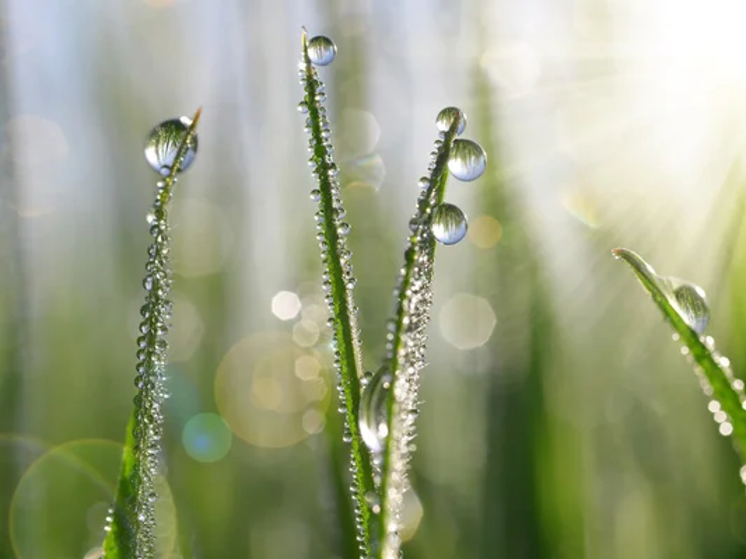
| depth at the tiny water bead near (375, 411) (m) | 0.053 |
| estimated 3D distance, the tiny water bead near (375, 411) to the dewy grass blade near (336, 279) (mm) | 6 |
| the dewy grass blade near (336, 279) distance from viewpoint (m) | 0.055 |
